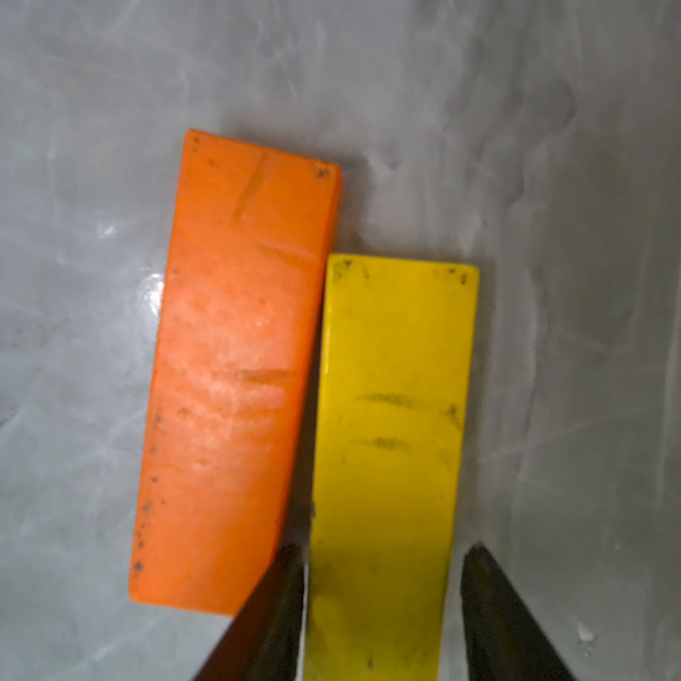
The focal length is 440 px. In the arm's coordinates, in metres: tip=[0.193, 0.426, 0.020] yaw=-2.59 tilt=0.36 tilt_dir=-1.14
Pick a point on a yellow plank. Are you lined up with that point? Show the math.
Yellow plank: pixel (392, 372)
Where the gripper would land: (382, 570)
Error right in the image: about 0.002 m
Error up in the image: about 0.043 m
Image right, in the arm's axes = (cos(yaw), sin(yaw)) = (cos(-2.59), sin(-2.59)) = (-0.852, -0.524)
Image up, in the arm's axes = (-sin(yaw), cos(yaw)) = (0.524, -0.852)
Move = error right * image right + error up * image up = 0.002 * (-0.852, -0.524) + 0.043 * (0.524, -0.852) = (0.021, -0.038) m
Goal = tip + move = (0.193, 0.426) + (0.021, -0.038) = (0.214, 0.388) m
Distance to move = sqrt(0.021^2 + (-0.038)^2) = 0.043 m
Lined up (within 0.02 m)? 0.043 >= 0.02, so no
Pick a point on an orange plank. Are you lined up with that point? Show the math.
Orange plank: pixel (233, 372)
Where the gripper would land: (382, 570)
Error right in the image: about -0.029 m
Error up in the image: about 0.043 m
Image right, in the arm's axes = (cos(yaw), sin(yaw)) = (cos(-2.59), sin(-2.59)) = (-0.852, -0.524)
Image up, in the arm's axes = (-sin(yaw), cos(yaw)) = (0.524, -0.852)
Move = error right * image right + error up * image up = -0.029 * (-0.852, -0.524) + 0.043 * (0.524, -0.852) = (0.047, -0.021) m
Goal = tip + move = (0.193, 0.426) + (0.047, -0.021) = (0.240, 0.405) m
Distance to move = sqrt(0.047^2 + (-0.021)^2) = 0.051 m
Lined up (within 0.02 m)? 0.051 >= 0.02, so no
